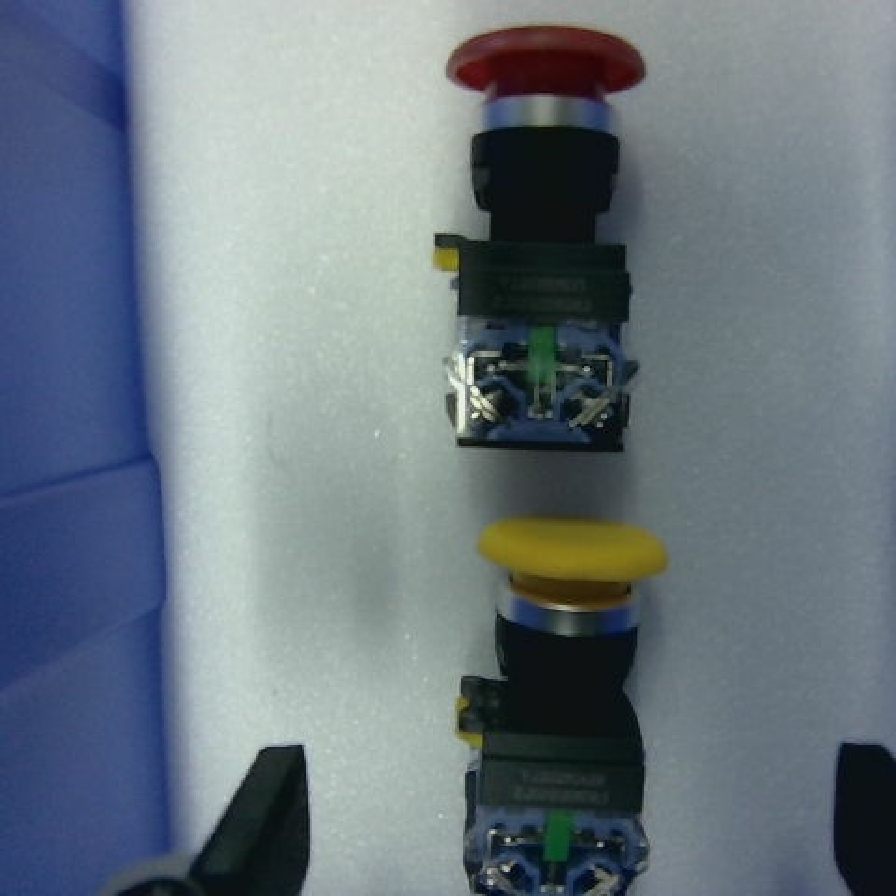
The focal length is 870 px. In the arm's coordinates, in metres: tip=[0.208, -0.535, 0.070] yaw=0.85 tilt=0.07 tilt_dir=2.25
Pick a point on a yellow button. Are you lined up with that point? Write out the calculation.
Yellow button: pixel (531, 546)
Going straight down, the gripper lands at: (577, 747)
Error right in the image ≈ -0.007 m
Error up in the image ≈ 0.039 m
Image right, in the arm's axes = (cos(yaw), sin(yaw)) = (cos(0.85), sin(0.85)) = (0.660, 0.751)
Image up, in the arm's axes = (-sin(yaw), cos(yaw)) = (-0.751, 0.660)
Move = error right · image right + error up · image up = -0.007 · (0.660, 0.751) + 0.039 · (-0.751, 0.660) = (-0.034, 0.020) m
Target = tip + move = (0.208, -0.535) + (-0.034, 0.020) = (0.174, -0.515) m
Distance to move = √((-0.034)² + 0.020²) = 0.039 m
Lined up (within 0.02 m)? 0.039 ≥ 0.02, so no
